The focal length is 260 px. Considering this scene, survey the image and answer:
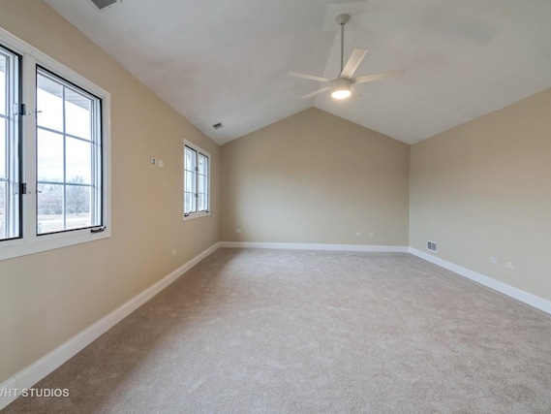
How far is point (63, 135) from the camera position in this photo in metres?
2.01

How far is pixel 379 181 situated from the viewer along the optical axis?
20.9 feet

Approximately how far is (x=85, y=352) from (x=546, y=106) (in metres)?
5.39

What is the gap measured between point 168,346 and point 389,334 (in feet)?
6.68

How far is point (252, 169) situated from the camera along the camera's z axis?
650 centimetres

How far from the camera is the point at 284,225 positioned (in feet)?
21.3

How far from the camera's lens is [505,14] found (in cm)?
241

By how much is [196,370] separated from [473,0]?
3808 millimetres

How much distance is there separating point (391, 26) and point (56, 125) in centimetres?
342

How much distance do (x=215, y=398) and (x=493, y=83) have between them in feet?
14.7

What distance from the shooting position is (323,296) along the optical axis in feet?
11.3

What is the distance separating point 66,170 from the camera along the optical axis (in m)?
2.04

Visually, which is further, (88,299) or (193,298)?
(193,298)

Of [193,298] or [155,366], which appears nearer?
[155,366]

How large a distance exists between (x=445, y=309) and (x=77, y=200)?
403 cm

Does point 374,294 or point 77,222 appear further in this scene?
point 374,294

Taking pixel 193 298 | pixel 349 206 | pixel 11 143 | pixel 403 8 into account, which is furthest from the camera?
pixel 349 206

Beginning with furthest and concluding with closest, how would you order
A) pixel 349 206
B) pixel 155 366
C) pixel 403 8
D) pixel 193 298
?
pixel 349 206 → pixel 193 298 → pixel 403 8 → pixel 155 366

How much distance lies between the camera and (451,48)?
298cm

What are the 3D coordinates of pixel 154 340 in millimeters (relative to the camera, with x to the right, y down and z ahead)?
(-1086, 1192, 2246)

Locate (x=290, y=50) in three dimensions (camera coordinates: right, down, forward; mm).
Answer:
(192, -2037, 3374)

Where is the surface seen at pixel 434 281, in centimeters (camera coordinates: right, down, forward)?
(247, 116, 415)

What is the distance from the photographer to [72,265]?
6.61 feet
